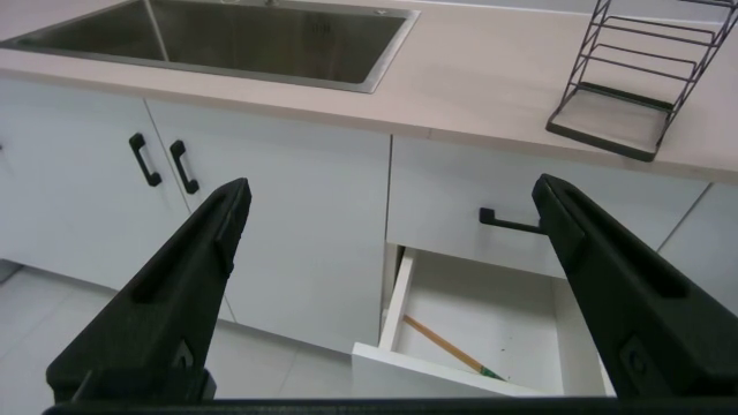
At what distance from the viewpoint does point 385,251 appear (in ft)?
2.165

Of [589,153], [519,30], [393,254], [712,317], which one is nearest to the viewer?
[712,317]

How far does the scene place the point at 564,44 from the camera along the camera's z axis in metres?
0.700

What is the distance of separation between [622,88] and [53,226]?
4.003 ft

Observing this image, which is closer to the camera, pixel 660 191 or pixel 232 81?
pixel 660 191

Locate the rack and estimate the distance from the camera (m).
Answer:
(634, 80), 0.591 m

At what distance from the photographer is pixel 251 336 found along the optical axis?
1.046 metres

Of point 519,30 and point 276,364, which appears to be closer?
point 519,30

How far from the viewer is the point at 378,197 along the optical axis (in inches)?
22.80

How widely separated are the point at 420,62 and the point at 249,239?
44.9 centimetres

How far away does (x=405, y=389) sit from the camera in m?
0.524

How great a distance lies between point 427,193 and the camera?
55.0 cm

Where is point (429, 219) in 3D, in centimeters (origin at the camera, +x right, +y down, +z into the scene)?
(9.7, 1.2, 58.2)

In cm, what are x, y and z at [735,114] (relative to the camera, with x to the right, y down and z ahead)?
(49.8, -13.1, 50.4)

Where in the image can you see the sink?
(381, 52)

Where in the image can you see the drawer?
[484, 334]

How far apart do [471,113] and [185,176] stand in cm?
46.9

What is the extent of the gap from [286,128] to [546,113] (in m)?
0.356

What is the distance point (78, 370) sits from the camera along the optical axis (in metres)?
0.065

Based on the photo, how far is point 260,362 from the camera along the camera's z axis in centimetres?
100.0
